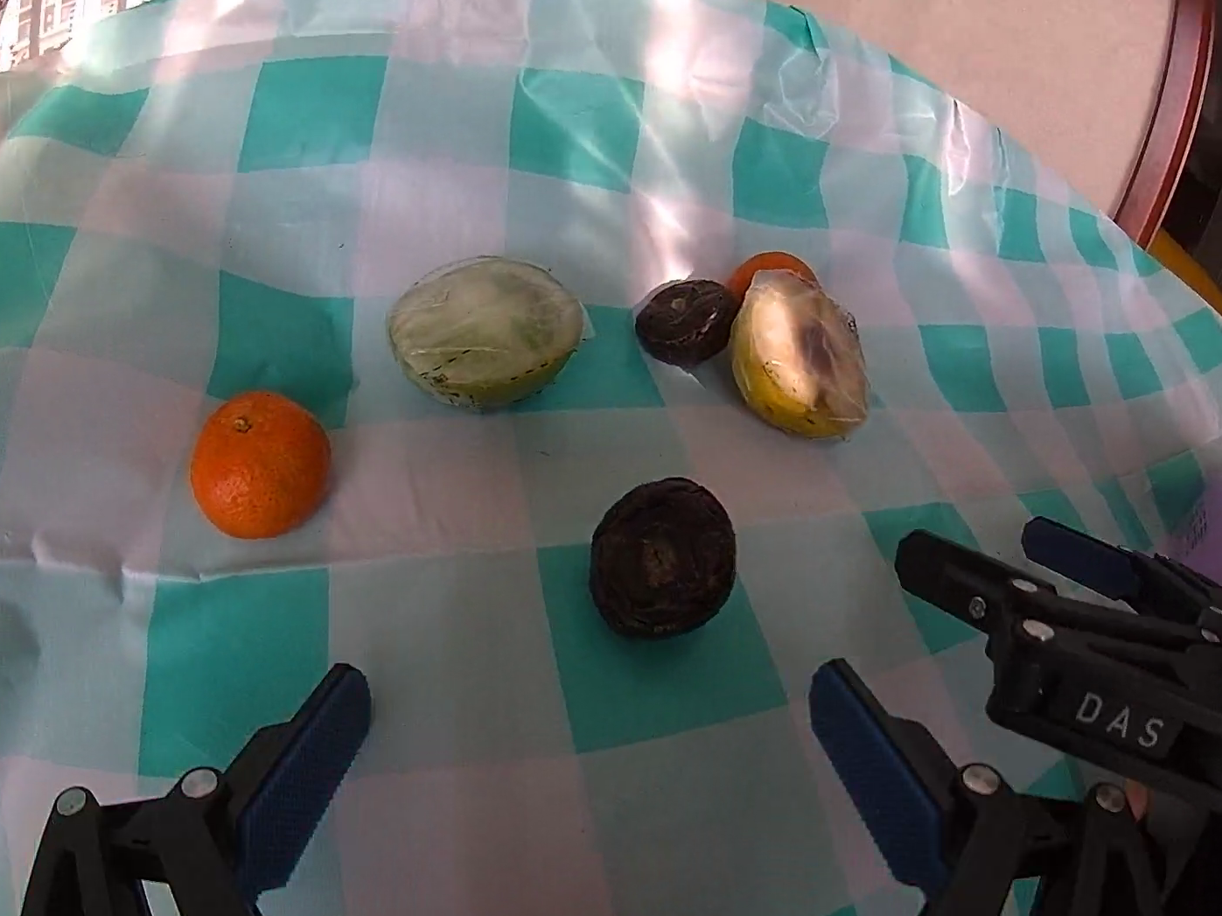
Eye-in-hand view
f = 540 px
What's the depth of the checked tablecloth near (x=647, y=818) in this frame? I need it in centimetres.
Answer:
about 10.6 cm
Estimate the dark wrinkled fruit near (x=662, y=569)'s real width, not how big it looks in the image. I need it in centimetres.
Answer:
about 3.5 cm
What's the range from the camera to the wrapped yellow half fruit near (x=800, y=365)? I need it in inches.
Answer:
about 6.7 in
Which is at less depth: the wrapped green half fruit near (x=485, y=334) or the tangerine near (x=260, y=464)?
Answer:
the tangerine
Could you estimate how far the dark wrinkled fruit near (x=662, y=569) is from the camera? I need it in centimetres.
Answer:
about 12.5 cm
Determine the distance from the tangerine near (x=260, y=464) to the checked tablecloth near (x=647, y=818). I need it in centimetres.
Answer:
about 12.5 cm
